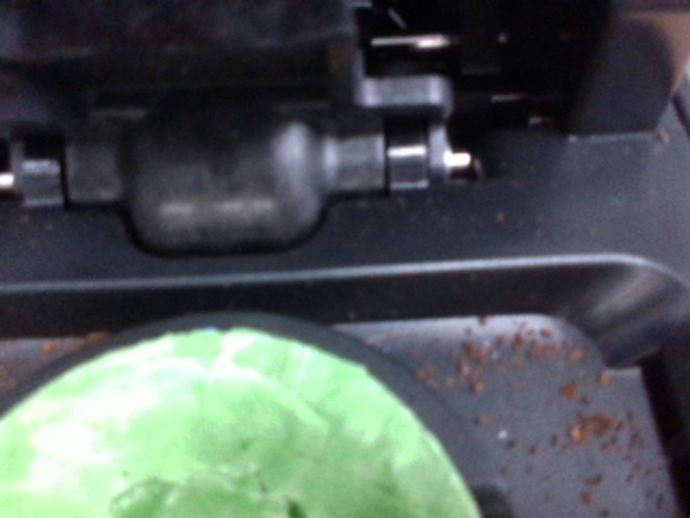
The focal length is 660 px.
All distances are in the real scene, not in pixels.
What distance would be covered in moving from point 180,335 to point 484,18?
0.186 feet

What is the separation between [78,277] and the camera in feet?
0.241

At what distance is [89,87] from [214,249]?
21mm

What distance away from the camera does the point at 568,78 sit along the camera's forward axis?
79 millimetres

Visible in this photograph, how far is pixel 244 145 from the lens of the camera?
0.072 metres

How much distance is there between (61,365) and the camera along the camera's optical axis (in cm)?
6.8

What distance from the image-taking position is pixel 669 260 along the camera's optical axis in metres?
0.072

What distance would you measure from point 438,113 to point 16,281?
0.051 m

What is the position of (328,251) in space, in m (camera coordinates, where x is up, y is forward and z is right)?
(0.001, 0.074, -0.003)

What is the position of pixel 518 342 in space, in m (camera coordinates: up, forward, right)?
(-0.010, 0.078, 0.019)

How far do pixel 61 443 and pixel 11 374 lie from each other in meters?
0.017

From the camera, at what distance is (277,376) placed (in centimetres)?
6.6

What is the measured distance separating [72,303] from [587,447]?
0.193 ft

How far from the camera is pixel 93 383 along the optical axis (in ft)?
0.214

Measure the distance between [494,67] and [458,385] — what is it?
0.137ft

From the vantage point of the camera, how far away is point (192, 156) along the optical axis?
2.84 inches

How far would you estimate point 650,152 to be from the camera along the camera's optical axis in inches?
3.16

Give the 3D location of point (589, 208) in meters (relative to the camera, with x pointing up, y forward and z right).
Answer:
(0.006, 0.076, 0.027)
